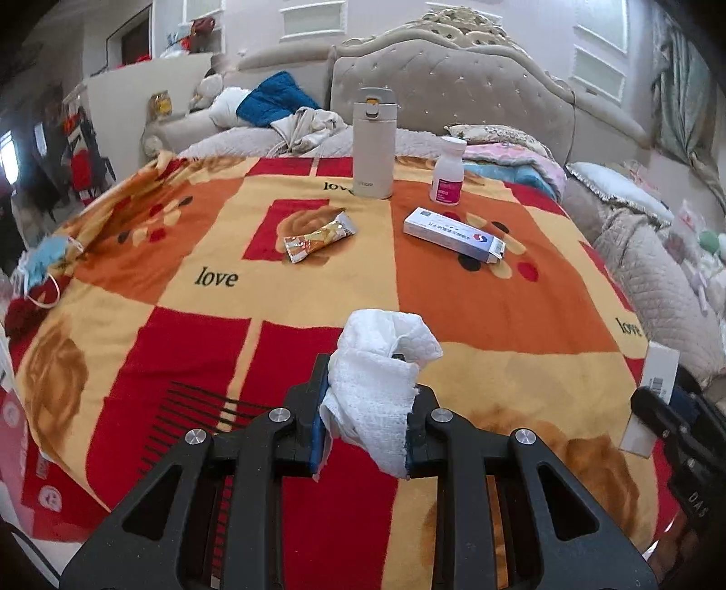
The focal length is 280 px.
Depth of pixel (576, 149) from the viewer in millimetres? Reply in plain English.

It's roughly 1157mm from the lens.

Could you tell me how far apart pixel (525, 140) and pixel (434, 145) really are in millimetres? Reply in plain English.

Just about 417mm.

depth check: pixel (434, 145) vs pixel (302, 335), which is farther
Reply in plain English.

Probably pixel (434, 145).

Pixel (338, 475) to pixel (576, 149), how far in millimetres? Reply in plain English.

They're about 1980mm apart.

Work out how far pixel (525, 140) is from the camera's viewpoint. In millimetres, please. Reply in plain English.

It's roughly 901mm from the lens.

What is the depth value of pixel (338, 475) in millimetres? Reply in plain English.

The camera is 147mm from pixel (338, 475).

distance from pixel (325, 438) to pixel (159, 355) in millimetres? Reply in plain English.

210mm or so.

